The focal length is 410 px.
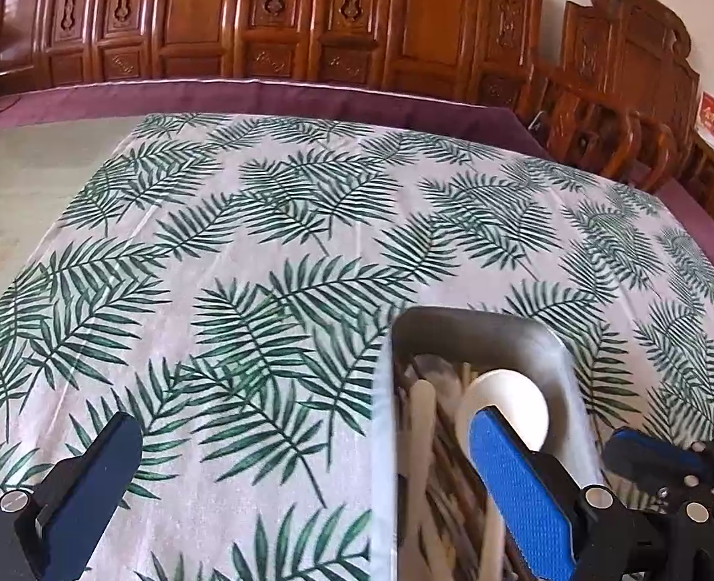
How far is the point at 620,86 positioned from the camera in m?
1.106

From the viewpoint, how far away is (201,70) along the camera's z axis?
1052 millimetres

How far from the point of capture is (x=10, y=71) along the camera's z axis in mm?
917

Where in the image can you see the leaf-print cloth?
[275, 258]

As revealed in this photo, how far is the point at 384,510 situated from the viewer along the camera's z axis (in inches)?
6.76

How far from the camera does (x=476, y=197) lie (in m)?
0.479

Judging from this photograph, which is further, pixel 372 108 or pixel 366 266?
pixel 372 108

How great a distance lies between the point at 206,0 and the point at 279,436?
1254 millimetres

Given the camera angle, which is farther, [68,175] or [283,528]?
[68,175]

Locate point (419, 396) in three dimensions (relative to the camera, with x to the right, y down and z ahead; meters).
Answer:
(0.036, 0.059, 0.224)

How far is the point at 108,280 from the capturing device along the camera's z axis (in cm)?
29.1

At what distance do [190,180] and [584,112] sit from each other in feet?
3.019

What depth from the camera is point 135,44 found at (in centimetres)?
97.3

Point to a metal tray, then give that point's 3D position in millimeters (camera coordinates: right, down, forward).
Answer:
(566,372), at (136, 51, 235)

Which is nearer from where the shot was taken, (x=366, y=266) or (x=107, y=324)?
(x=107, y=324)

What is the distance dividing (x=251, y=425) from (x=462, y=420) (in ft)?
0.419

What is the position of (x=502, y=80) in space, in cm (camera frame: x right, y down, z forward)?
(47.5, -65.7, 111.7)

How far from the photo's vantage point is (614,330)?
35.0 cm

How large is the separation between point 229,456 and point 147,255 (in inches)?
7.77
